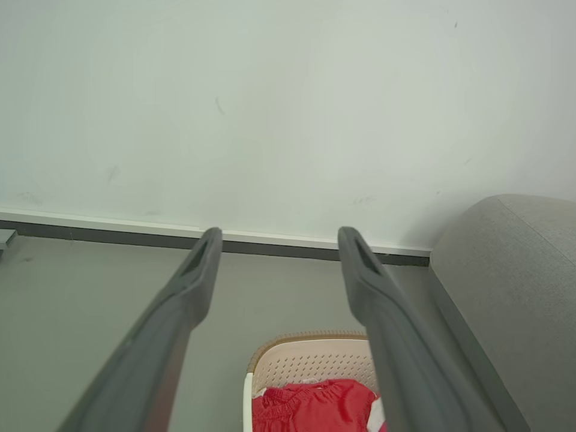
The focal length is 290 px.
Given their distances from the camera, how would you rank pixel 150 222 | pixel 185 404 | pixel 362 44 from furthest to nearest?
pixel 150 222 > pixel 362 44 > pixel 185 404

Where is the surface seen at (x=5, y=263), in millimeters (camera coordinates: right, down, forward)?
(-595, 100, 565)

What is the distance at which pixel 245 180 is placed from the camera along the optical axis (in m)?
0.66

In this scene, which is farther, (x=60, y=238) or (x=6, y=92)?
(x=60, y=238)

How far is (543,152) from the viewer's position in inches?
29.52

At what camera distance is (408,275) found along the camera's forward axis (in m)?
0.86

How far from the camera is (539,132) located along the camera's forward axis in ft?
2.35

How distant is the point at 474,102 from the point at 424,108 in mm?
116

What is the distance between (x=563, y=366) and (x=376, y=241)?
0.47 metres

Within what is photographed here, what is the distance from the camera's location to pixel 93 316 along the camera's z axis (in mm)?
531

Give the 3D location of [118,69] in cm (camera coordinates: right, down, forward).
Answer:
(-29.4, -25.6, 49.6)

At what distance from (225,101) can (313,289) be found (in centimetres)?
48.2

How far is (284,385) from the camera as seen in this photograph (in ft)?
1.62

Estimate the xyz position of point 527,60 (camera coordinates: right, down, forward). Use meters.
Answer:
(0.499, -0.325, 0.612)

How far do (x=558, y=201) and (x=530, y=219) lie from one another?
0.13m

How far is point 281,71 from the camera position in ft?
1.80

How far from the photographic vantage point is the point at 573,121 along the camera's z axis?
713 millimetres

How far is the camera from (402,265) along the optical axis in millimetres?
887

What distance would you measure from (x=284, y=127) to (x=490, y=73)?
44.4 cm

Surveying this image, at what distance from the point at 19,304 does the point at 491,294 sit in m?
0.91

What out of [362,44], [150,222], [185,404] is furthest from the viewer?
[150,222]

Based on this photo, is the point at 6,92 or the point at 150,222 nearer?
the point at 6,92
